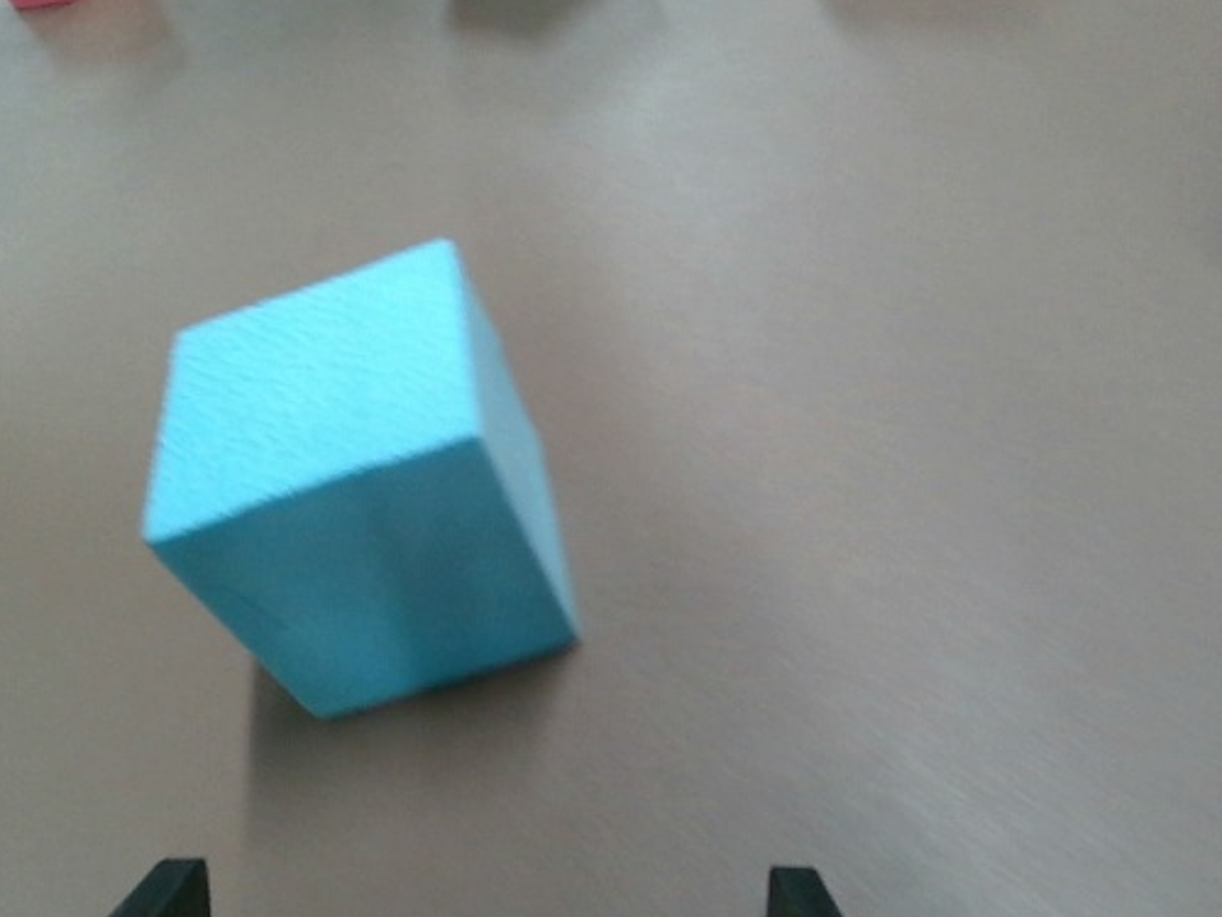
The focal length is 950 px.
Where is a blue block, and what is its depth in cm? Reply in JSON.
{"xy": [348, 502], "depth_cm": 15.9}
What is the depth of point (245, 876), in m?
0.187
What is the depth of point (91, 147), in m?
0.434
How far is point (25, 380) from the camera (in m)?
0.325
